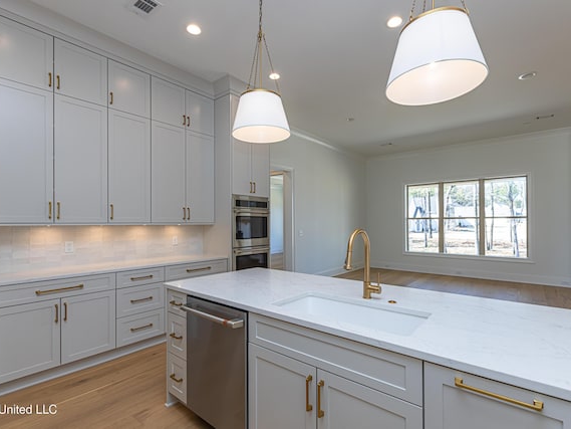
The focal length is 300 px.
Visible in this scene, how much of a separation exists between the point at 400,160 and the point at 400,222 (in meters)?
1.56

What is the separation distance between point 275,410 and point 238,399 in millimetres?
266

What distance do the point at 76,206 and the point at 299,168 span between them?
3.82 m

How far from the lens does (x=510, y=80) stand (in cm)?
365

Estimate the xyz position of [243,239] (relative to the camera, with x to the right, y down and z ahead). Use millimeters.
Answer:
(-535, 320, 3894)

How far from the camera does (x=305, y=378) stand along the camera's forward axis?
1.32 m

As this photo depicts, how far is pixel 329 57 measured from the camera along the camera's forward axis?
126 inches

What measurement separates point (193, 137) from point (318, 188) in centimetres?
322

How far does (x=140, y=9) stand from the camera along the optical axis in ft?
8.22

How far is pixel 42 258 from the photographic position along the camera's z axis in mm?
2862

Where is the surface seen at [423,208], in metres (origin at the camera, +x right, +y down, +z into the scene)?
(3.37, -0.15, 7.33)

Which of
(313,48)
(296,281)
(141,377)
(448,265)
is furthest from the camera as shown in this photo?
(448,265)

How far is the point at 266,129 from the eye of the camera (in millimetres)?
2192

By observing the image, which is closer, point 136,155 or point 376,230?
point 136,155

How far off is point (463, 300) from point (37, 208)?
3.17 metres

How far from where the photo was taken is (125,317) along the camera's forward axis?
2.94 m

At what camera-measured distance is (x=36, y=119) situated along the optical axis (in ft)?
8.35

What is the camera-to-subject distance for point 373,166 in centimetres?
807

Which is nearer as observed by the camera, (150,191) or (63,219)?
(63,219)

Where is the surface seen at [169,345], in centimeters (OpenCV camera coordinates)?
(-80, 90, 211)

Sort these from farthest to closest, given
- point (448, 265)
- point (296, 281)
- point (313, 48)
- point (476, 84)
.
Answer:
1. point (448, 265)
2. point (313, 48)
3. point (296, 281)
4. point (476, 84)

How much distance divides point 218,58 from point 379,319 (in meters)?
3.06

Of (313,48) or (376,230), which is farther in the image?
(376,230)
